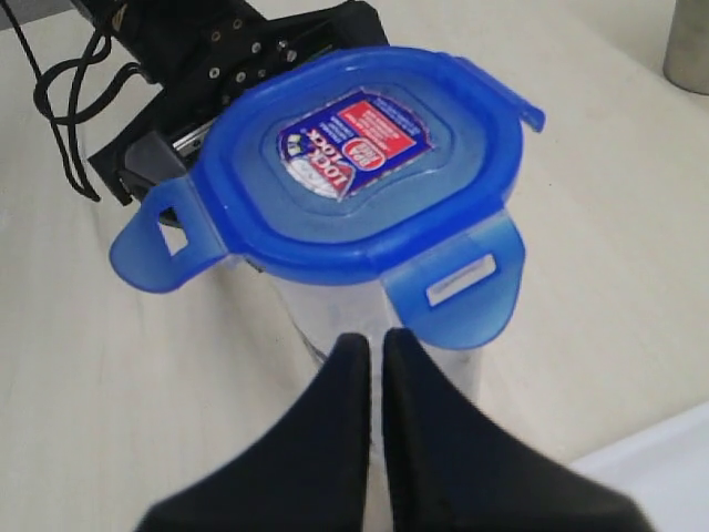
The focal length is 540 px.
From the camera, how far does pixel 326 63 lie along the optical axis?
16.0cm

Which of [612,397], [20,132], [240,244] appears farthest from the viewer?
[20,132]

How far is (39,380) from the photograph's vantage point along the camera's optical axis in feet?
1.072

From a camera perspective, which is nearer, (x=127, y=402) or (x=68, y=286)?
(x=127, y=402)

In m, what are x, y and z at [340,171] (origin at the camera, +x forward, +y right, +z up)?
(0.134, -0.003, 0.018)

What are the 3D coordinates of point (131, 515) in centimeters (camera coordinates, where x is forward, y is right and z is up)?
(26.9, -10.9, -13.2)

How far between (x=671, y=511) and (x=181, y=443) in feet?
0.766

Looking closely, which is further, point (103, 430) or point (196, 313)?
point (196, 313)

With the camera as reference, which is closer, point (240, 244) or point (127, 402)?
point (240, 244)

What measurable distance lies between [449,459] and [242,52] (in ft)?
0.680

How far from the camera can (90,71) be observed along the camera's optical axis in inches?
21.80

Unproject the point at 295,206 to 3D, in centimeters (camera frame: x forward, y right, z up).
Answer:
(13.1, -1.4, 0.9)

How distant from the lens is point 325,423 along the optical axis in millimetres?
77

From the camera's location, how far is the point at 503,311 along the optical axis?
0.123 meters

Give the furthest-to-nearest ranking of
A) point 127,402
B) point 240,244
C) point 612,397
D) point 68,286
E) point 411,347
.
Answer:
point 68,286, point 127,402, point 612,397, point 240,244, point 411,347

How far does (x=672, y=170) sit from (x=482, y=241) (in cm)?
30.4

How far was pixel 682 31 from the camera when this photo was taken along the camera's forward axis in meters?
0.385

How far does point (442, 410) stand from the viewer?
8.1cm

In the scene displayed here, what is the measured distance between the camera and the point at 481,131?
5.40 inches

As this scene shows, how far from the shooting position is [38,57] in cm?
59.1

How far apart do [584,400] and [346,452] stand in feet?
0.787

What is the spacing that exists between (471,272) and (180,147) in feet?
0.499

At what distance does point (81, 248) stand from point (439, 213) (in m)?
0.346
